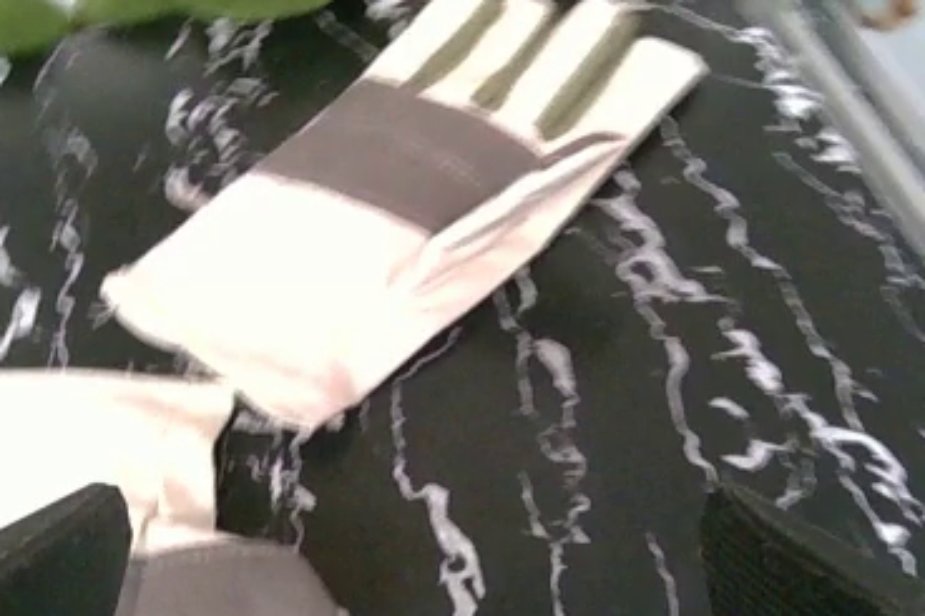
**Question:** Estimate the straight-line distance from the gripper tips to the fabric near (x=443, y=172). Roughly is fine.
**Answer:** 28 cm

